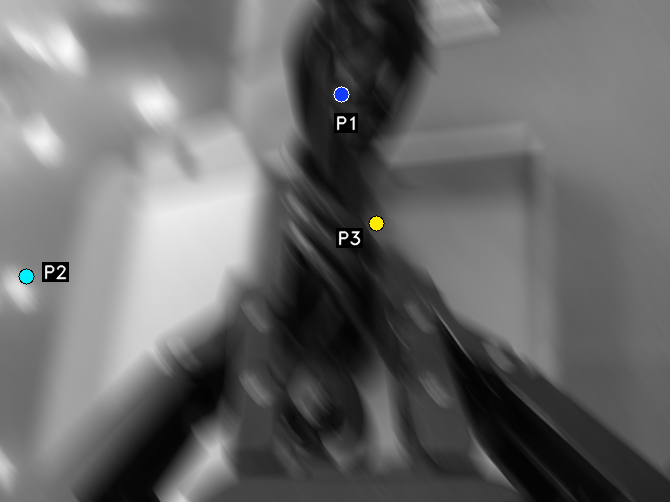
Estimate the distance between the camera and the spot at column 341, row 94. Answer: 14.8 centimeters
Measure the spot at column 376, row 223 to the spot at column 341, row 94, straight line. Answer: 18.9 centimeters
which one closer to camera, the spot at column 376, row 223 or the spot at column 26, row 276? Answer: the spot at column 376, row 223
